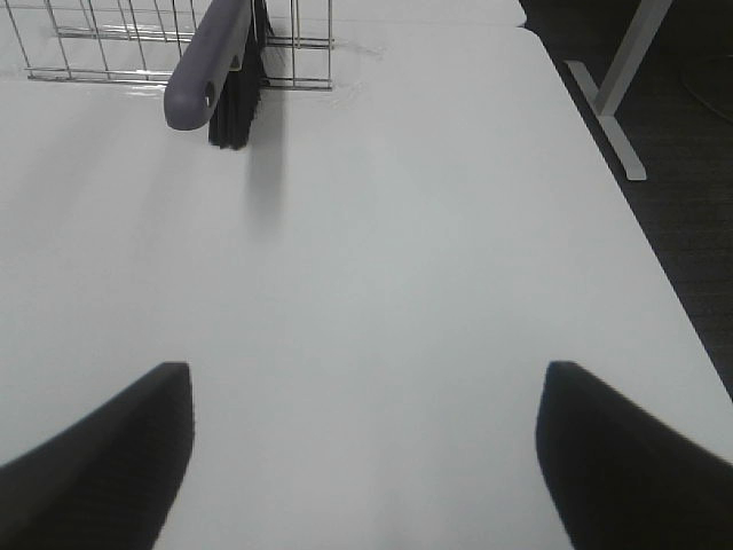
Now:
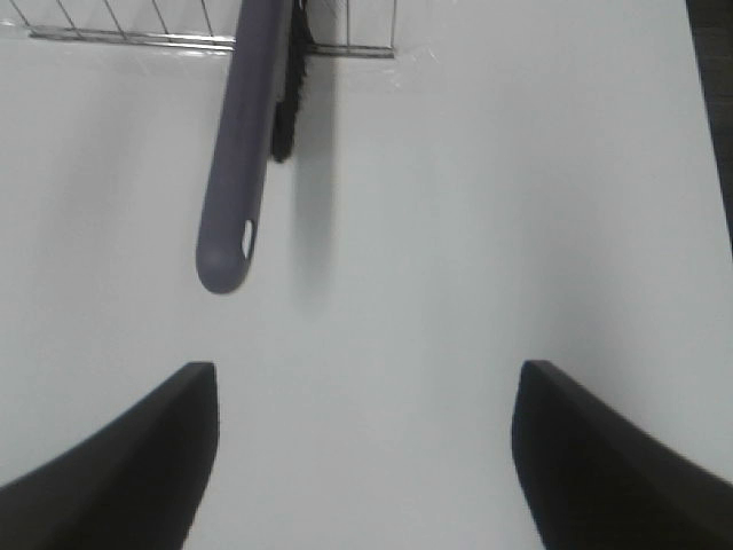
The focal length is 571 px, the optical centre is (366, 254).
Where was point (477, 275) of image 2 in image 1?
[415, 221]
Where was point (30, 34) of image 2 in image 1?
[29, 76]
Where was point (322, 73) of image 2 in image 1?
[273, 99]
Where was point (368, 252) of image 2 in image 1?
[316, 207]
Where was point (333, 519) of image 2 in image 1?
[290, 414]
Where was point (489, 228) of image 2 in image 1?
[422, 190]
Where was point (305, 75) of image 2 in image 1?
[260, 99]
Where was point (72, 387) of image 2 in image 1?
[24, 310]
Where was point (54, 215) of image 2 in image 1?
[29, 185]
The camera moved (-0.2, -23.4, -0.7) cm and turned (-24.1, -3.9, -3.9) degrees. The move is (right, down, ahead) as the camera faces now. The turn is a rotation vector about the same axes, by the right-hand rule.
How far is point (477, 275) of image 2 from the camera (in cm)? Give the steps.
In image 1: (415, 221)
Lens distortion: small
Without the rotation = (415, 221) rotated by (24.1, 3.9, 3.9) degrees = (475, -38)
Parallax in y = -38 - 275 = -313 px
Pixels from centre = -38 - 254 = -292 px
Depth = (focal length * move down - pixels from centre * move ahead) / parallax = (571 * (-23.4) - (-292) * (-0.7)) / (-313) = (-13361.4 - 204.4) / (-313) = -13565.8 / (-313) = 43.3 cm
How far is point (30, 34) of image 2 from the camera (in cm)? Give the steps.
In image 1: (29, 76)
Lens distortion: small
Without the rotation = (29, 76) rotated by (24.1, 3.9, 3.9) degrees = (21, -263)
Parallax in y = -263 - 34 = -297 px
Pixels from centre = -263 - 254 = -517 px
Depth = (focal length * move down - pixels from centre * move ahead) / parallax = (571 * (-23.4) - (-517) * (-0.7)) / (-297) = (-13361.4 - 361.9) / (-297) = -13723.3 / (-297) = 46.2 cm
